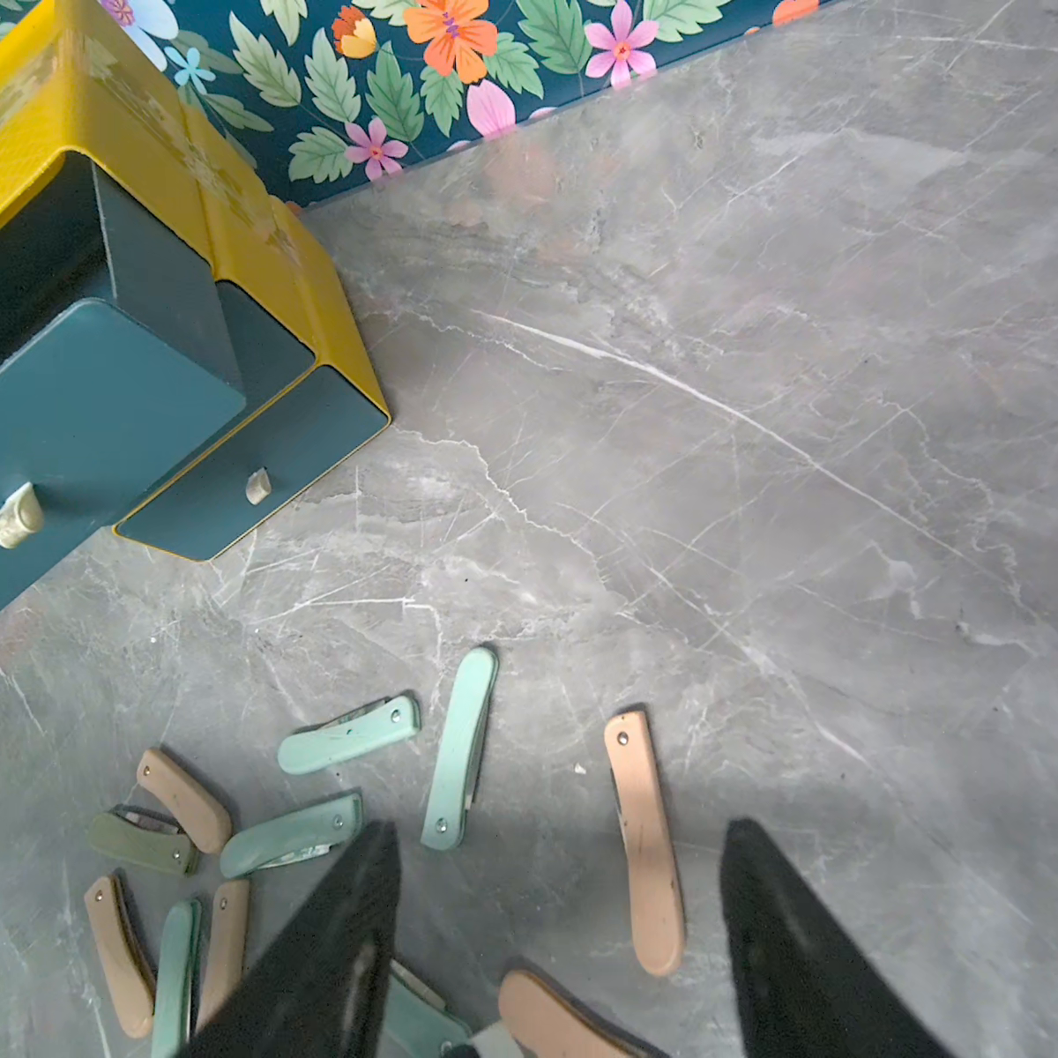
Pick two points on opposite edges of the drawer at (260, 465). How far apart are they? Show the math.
Actual size ≈ 18.0 cm
Opposite edges: (155, 547), (359, 390)
Size in pixels = √((359 − 155)² + (547 − 390)²) = 257 px
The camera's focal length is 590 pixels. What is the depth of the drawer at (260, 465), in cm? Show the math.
Distance from the camera = focal length × actual size ÷ size in pixels = 590 × 18.0 ÷ 257 = 41.3 cm
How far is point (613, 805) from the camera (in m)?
0.288
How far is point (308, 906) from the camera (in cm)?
7.5
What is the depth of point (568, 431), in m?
0.375
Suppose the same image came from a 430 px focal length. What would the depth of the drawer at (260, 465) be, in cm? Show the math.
Distance from the camera = focal length × actual size ÷ size in pixels = 430 × 18.0 ÷ 257 = 30.1 cm
